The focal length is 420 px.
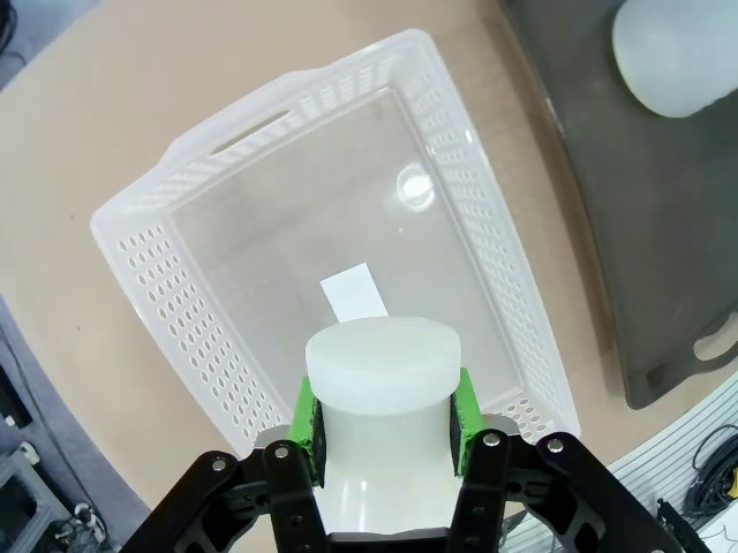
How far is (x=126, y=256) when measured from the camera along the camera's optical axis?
22.1 centimetres

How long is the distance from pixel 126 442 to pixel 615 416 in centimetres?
48.1

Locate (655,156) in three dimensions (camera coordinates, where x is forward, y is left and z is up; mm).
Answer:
(281, -240, 106)

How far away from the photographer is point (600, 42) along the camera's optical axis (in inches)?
9.93

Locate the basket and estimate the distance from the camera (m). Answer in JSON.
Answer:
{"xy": [231, 127], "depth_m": 0.195}

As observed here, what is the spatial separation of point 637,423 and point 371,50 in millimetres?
428

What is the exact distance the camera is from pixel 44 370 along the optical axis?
0.307m

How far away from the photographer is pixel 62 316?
29.3 cm

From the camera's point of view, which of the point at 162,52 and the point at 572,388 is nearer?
the point at 162,52

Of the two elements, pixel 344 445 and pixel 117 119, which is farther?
pixel 117 119

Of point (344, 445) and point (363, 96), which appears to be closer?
point (344, 445)

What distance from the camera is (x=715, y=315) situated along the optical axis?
331mm

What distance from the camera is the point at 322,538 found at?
0.076m

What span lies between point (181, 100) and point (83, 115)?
0.287 ft

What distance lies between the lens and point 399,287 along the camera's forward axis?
301mm

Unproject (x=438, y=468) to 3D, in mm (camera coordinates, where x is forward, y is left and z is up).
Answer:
(132, -24, -64)

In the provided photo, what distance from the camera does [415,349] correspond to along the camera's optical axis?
0.430 feet

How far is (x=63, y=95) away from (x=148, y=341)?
21.4 centimetres
